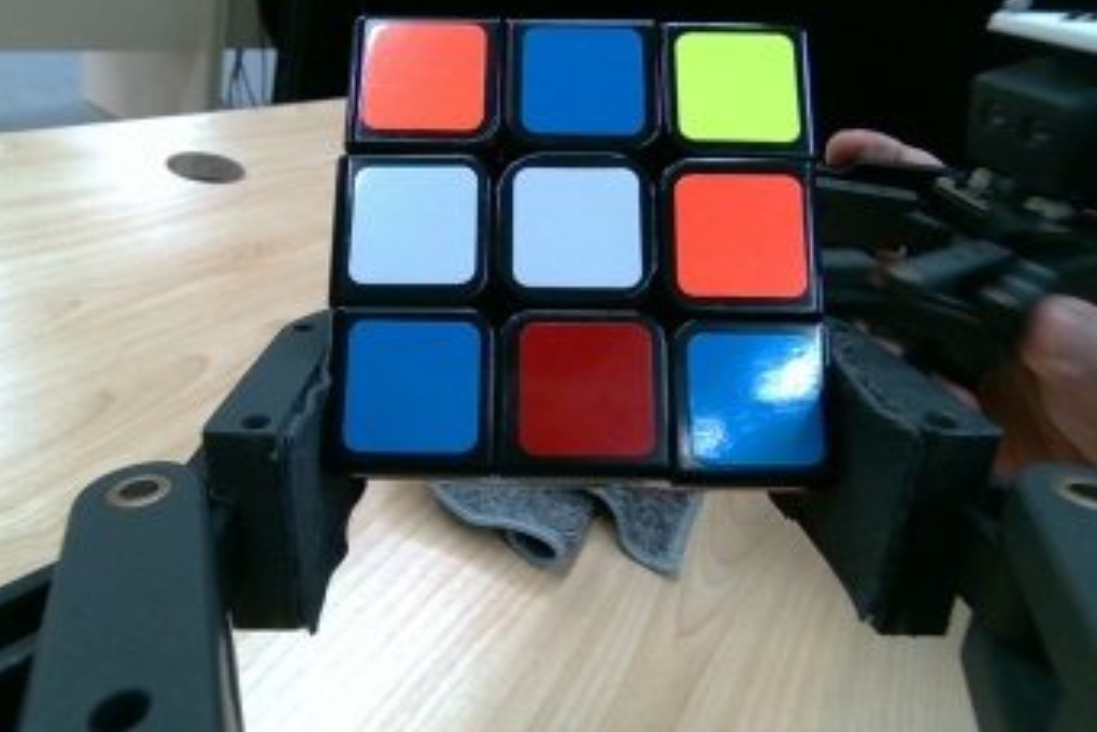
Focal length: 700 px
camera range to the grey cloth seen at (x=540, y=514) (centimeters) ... 26.5
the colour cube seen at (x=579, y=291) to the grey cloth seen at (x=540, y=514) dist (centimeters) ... 19.1
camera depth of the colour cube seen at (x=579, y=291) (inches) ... 3.5
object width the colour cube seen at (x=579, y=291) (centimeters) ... 6.1
